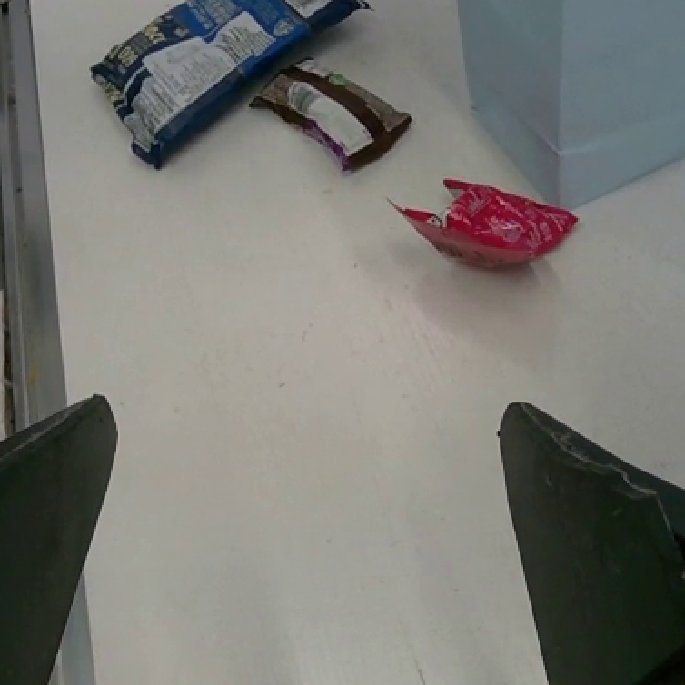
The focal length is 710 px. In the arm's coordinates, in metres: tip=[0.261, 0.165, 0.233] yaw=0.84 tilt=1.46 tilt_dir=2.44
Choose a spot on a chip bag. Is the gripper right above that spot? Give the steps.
Chip bag: pixel (491, 228)
Going straight down, the gripper lands at: (427, 625)
Offset right in the picture: about 0.051 m
Offset up in the picture: about 0.196 m
Picture right, in the arm's axes = (cos(yaw), sin(yaw)) = (cos(0.84), sin(0.84)) = (0.667, 0.745)
Picture up, in the arm's axes = (-sin(yaw), cos(yaw)) = (-0.745, 0.667)
Move = offset right * picture right + offset up * picture up = 0.051 * (0.667, 0.745) + 0.196 * (-0.745, 0.667) = (-0.112, 0.169) m
Goal = tip + move = (0.261, 0.165) + (-0.112, 0.169) = (0.149, 0.334) m
Length of the move = sqrt((-0.112)^2 + 0.169^2) = 0.203 m
Lined up (within 0.02 m)? 0.203 >= 0.02, so no
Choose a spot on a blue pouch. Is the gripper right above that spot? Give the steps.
Blue pouch: pixel (173, 79)
Going straight down, the gripper lands at: (427, 625)
Offset right in the picture: about -0.161 m
Offset up in the picture: about 0.381 m
Picture right, in the arm's axes = (cos(yaw), sin(yaw)) = (cos(0.84), sin(0.84)) = (0.667, 0.745)
Picture up, in the arm's axes = (-sin(yaw), cos(yaw)) = (-0.745, 0.667)
Move = offset right * picture right + offset up * picture up = -0.161 * (0.667, 0.745) + 0.381 * (-0.745, 0.667) = (-0.391, 0.134) m
Goal = tip + move = (0.261, 0.165) + (-0.391, 0.134) = (-0.130, 0.299) m
Length of the move = sqrt((-0.391)^2 + 0.134^2) = 0.413 m
Lined up (within 0.02 m)? 0.413 >= 0.02, so no
